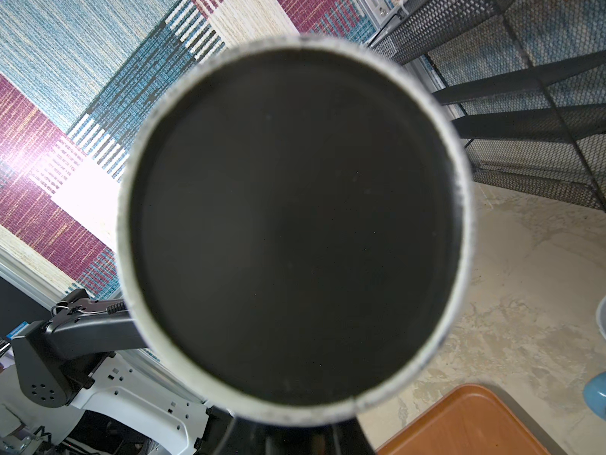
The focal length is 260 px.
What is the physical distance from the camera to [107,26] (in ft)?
1.69

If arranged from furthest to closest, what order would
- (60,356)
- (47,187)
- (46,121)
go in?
(47,187) → (46,121) → (60,356)

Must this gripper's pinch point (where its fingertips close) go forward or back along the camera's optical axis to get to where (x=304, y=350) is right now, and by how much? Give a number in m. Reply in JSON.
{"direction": "back", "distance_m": 0.040}

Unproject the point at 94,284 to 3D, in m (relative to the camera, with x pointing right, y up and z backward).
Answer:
(-0.556, -0.141, -0.661)

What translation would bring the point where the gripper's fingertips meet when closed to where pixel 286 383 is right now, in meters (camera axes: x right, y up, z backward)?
(0.001, 0.019, 0.041)

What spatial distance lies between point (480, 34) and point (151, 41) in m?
0.64

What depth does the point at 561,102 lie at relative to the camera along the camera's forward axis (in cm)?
41.4

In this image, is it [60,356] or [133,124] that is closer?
[60,356]

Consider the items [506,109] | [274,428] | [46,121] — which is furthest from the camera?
[46,121]

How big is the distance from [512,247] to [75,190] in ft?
3.01

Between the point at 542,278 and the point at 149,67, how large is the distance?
80.5 centimetres

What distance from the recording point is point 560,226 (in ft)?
1.34

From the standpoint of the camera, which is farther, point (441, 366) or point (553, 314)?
point (441, 366)

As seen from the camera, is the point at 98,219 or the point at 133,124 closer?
the point at 133,124

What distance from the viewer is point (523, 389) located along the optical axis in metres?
0.31

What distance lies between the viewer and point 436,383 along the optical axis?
1.243ft

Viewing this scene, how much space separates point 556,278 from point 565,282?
10 millimetres

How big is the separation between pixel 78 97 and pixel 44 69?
74 millimetres

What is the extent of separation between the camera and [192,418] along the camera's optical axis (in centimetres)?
42.4

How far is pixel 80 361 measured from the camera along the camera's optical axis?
0.35m

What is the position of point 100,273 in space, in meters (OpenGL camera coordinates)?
(-0.533, -0.112, -0.656)

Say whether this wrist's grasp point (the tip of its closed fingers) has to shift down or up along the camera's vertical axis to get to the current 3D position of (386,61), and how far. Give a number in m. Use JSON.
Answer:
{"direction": "up", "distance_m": 0.082}

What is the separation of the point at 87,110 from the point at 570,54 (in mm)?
869

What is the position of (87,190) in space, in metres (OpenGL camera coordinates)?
(-0.519, 0.084, -0.596)

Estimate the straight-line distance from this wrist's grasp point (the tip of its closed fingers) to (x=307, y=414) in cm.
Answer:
4.6

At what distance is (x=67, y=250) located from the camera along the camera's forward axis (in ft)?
2.06

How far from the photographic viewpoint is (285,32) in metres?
0.57
